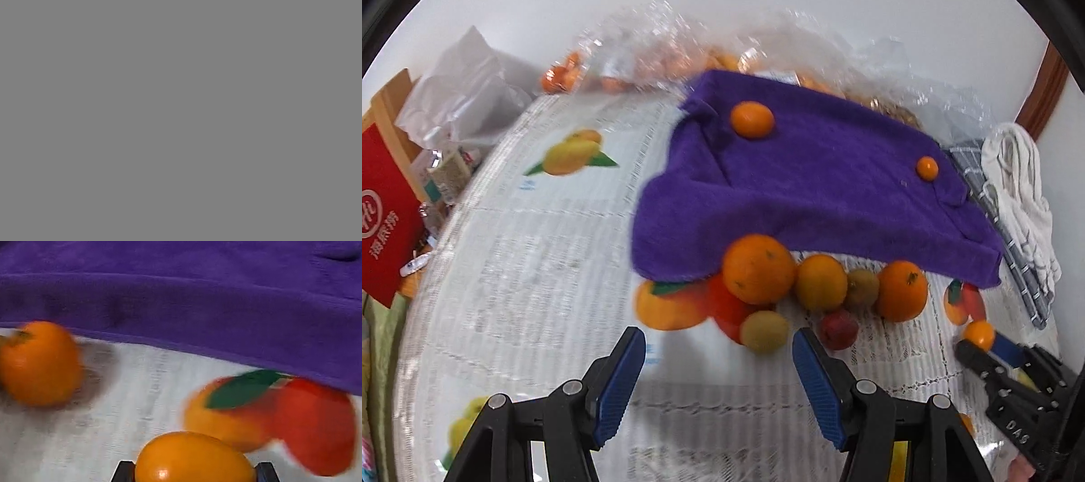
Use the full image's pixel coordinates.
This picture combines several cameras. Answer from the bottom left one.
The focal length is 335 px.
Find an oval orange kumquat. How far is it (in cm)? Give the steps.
Location: (195, 476)
Edges: (134, 476), (255, 476)
Size in the image = 255 − 134 = 121 px
Actual size ≈ 3.9 cm
Distance from the camera = focal length × actual size / size in the image = 335 × 3.9 / 121 = 10.8 cm
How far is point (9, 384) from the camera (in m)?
0.140
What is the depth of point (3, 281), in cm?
16.5
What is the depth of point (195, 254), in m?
0.216
